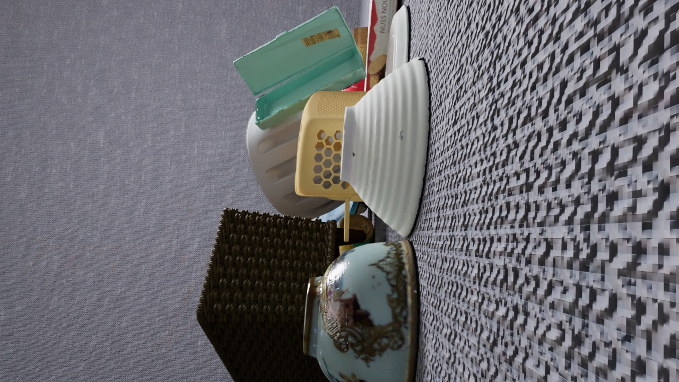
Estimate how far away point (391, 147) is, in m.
0.452
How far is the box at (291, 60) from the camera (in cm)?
72.7
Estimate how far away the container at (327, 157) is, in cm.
66.5
